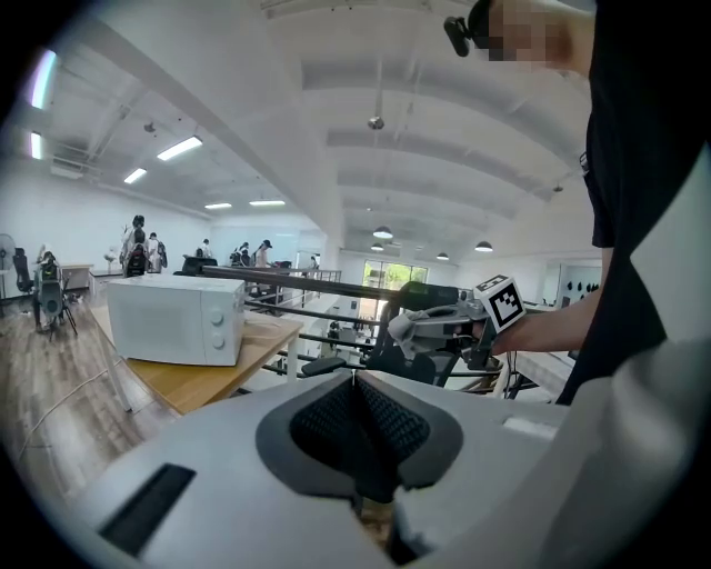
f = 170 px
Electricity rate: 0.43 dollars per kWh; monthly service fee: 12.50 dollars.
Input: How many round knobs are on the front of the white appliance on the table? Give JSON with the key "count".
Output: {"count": 2}
Input: Is the camera more than 6.6 m away from the point at column 356, row 178? True or false?
Output: false
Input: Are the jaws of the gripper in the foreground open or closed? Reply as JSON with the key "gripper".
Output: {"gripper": "closed"}
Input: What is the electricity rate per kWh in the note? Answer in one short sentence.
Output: The electricity rate is 0.43 dollars per kWh.
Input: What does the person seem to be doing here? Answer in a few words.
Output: Operating hand-held grippers near a table
Input: For this photo, is the point at column 272, row 223 or the spot at column 406, row 330 closer to the camera?
Output: In this photo, of the point at column 272, row 223 and the spot at column 406, row 330, the one closer to the camera is the spot at column 406, row 330.
